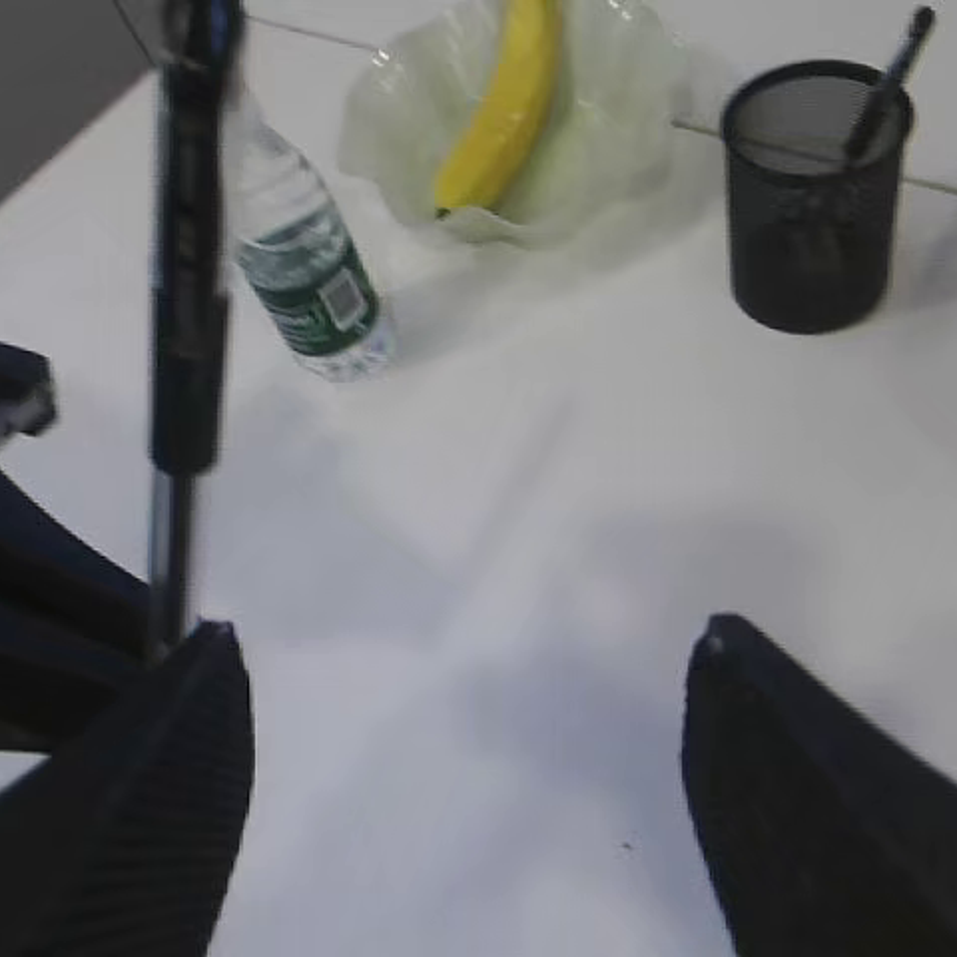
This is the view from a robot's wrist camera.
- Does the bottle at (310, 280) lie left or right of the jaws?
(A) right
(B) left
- (B)
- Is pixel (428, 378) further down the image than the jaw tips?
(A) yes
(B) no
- (B)
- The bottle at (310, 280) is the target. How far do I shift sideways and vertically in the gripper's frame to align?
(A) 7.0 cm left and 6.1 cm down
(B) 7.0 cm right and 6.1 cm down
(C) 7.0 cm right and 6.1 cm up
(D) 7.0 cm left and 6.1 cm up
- (A)
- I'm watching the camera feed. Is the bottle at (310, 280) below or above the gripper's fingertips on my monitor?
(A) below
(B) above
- (B)
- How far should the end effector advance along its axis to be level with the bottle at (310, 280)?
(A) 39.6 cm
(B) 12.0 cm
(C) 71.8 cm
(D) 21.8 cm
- (A)
